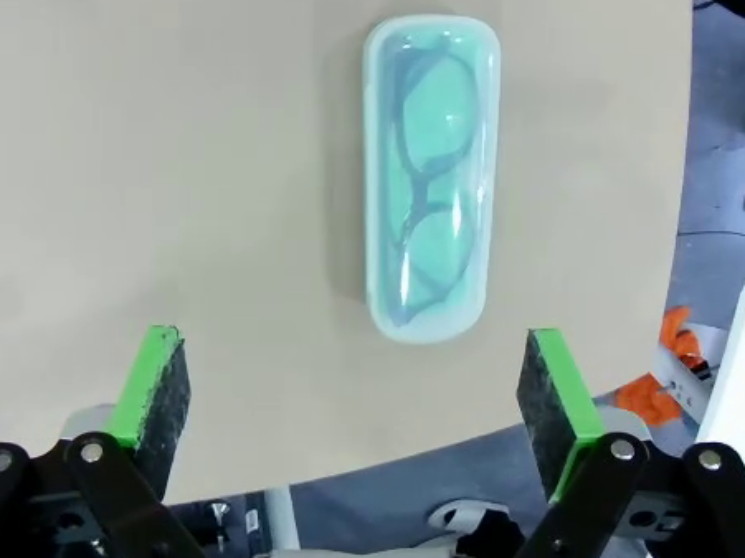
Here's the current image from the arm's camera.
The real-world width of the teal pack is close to 6.5 centimeters.
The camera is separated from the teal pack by 26.1 centimeters.
